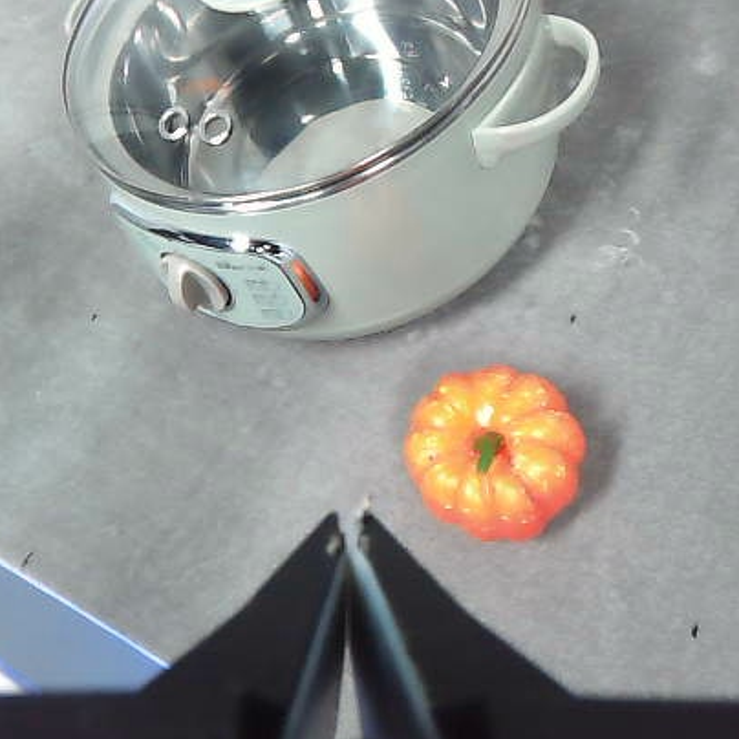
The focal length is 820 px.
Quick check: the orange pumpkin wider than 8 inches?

No

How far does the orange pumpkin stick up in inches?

2.1 inches

